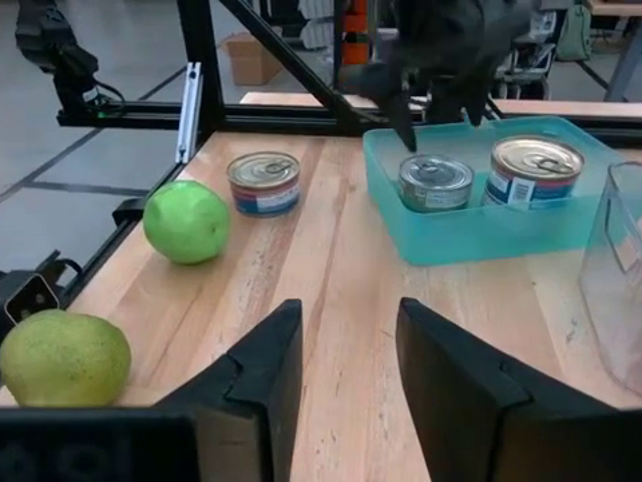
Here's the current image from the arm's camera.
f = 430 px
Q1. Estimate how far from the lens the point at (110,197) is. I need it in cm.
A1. approx. 204.4 centimeters

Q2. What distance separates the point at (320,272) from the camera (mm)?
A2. approx. 422 millimeters

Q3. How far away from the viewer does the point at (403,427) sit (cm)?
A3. approx. 29.4 centimeters

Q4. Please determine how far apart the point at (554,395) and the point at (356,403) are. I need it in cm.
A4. approx. 26.5 centimeters

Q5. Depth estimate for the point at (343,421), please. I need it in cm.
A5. approx. 29.9 centimeters

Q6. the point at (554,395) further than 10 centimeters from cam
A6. no

